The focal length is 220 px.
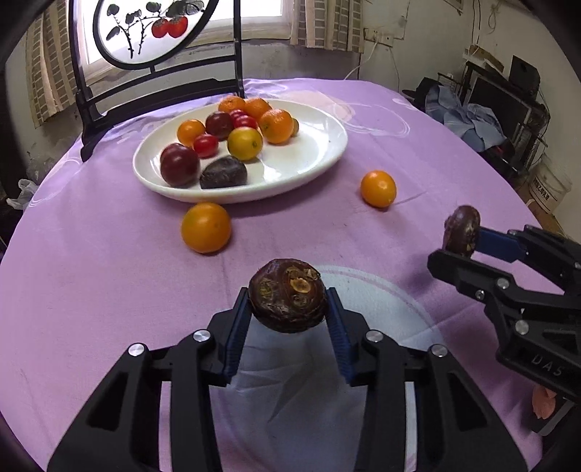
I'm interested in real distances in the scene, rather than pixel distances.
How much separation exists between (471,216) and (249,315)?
0.131 metres

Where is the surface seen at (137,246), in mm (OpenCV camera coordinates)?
(-132, 7, 165)

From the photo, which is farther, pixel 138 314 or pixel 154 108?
pixel 154 108

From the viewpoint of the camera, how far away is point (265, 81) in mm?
448

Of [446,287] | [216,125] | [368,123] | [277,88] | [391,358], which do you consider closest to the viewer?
[391,358]

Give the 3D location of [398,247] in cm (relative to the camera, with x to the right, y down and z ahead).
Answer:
(9.5, 0.7, 17.4)

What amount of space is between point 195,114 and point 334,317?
34.1 cm

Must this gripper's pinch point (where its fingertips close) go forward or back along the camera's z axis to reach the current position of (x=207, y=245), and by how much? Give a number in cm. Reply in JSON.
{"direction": "forward", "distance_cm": 2.1}

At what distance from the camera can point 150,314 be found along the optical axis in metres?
0.130

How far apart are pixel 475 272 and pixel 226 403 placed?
15.4 centimetres

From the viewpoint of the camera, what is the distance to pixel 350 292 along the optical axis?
0.149 meters

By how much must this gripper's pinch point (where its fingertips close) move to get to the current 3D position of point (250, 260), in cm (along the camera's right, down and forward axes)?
(-2.7, -1.9, 3.2)

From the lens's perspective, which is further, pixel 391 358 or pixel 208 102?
pixel 208 102

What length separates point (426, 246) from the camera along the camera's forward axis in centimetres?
17.6

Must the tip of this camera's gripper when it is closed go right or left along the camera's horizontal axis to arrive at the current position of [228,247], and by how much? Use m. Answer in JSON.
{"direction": "left", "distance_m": 0.045}

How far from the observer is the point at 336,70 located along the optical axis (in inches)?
34.16

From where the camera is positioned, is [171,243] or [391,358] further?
[171,243]

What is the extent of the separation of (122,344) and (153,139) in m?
0.246

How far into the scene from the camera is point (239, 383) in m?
0.109

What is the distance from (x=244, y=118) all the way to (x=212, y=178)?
0.132 metres

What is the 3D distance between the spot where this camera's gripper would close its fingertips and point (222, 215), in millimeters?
73

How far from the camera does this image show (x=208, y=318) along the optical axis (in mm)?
133

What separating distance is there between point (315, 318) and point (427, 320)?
0.318 feet

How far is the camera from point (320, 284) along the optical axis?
112mm

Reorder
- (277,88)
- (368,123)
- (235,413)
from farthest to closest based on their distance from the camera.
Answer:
(277,88), (368,123), (235,413)

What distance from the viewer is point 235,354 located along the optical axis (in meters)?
0.076

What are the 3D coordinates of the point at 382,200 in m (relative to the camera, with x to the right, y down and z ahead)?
(0.088, -0.035, 0.191)
